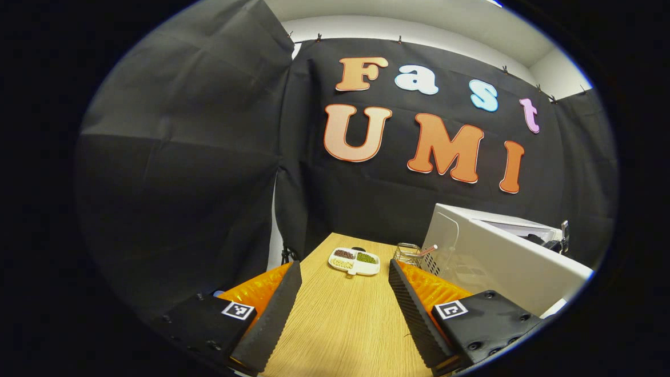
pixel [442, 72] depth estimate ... 716 mm.
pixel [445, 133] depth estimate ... 725 mm.
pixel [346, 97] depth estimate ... 863 mm.
